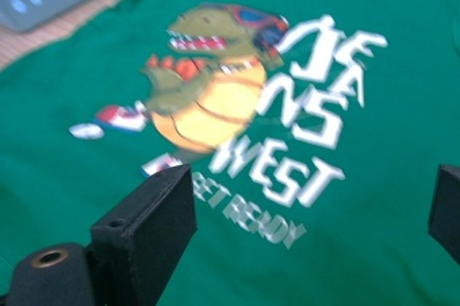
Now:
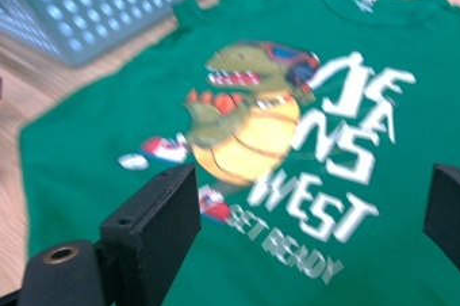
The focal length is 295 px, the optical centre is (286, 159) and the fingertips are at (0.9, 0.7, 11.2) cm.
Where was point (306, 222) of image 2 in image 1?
[270, 188]
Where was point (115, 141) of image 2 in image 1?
[67, 110]
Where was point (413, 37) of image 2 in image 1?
out of view
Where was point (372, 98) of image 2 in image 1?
[342, 61]
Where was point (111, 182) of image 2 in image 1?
[61, 152]
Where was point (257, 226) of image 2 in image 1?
[219, 194]
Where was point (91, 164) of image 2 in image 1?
[39, 135]
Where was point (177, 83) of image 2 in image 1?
[137, 48]
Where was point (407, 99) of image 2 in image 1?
[378, 62]
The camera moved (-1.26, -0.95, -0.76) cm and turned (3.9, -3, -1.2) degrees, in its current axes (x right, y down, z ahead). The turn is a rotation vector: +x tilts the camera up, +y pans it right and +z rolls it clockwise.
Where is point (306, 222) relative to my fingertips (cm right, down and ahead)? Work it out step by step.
Same point in image 1: (270, 188)
Lens distortion: small
Without the rotation = (270, 188) rotated by (-3.9, 3, 1.2) degrees = (285, 208)
Parallax in x = 285 - 306 = -21 px
Pixels from centre = 285 - 286 = -1 px
Depth = (focal length · move right - pixels from centre · move ahead) / parallax = (295 · (-1.26) - (-1) · (-0.76)) / (-21) = (-371.7 - 0.76) / (-21) = -372.46 / (-21) = 17.7 cm
Right of the camera = (x - centre x) · depth / focal length = (306 - 286) · 17.7 / 295 = 1.2 cm
Down from the camera = (y - centre y) · depth / focal length = (222 - 159) · 17.7 / 295 = 3.8 cm
From the fingertips = (right, down, depth) - fingertips = (1.2, 3.8, 17.7) - (0.9, 0.7, 11.2) = (0.3, 3.1, 6.5) cm
If I closed now, would that point be between the fingertips? no
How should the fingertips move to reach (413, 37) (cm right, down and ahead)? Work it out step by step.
Same point in image 1: out of view, so can't triangulate
Estimated depth ≈ 28.6 cm
Right of the camera = (x - centre x) · depth / focal length = (413 - 286) · 28.6 / 295 = 12.3 cm
Down from the camera = (y - centre y) · depth / focal length = (37 - 159) · 28.6 / 295 = -11.8 cm
From the fingertips = (right, down, depth) - fingertips = (12.3, -11.8, 28.6) - (0.9, 0.7, 11.2) = (11.4, -12.5, 17.4) cm
If I closed now, would that point be between the fingertips? no
